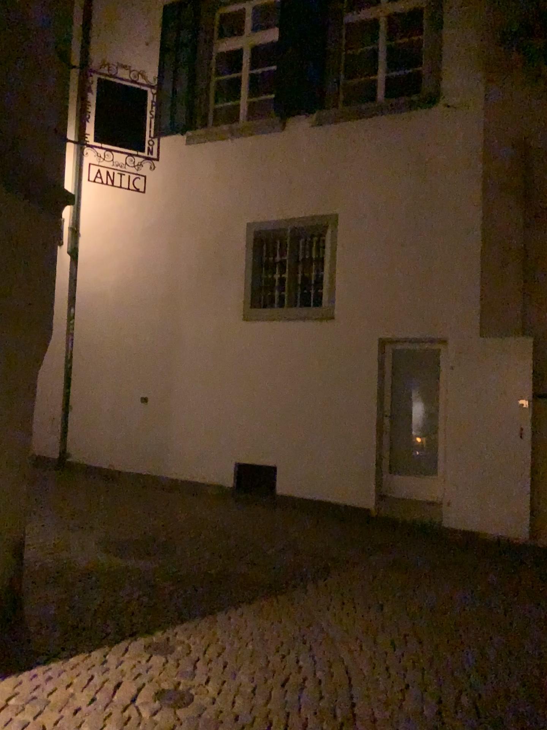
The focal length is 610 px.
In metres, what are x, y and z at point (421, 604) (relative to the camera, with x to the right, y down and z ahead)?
(1.16, 1.92, 4.71)

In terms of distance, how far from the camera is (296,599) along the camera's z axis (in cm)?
472

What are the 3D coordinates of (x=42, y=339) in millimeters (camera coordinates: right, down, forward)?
(-1609, -124, 4258)

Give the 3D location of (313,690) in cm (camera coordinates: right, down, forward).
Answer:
(23, 184, 335)

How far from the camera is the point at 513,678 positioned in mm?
3580

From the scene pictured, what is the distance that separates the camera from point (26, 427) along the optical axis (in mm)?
4160

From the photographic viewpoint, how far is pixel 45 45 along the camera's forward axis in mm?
4254

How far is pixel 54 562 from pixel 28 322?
1965mm

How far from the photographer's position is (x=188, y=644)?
3.82 m

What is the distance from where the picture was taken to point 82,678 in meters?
3.30

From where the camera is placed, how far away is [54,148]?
4.35 meters

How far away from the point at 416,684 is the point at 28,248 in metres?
3.62

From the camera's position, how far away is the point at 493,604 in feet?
15.6

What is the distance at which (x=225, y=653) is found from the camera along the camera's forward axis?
3740 millimetres
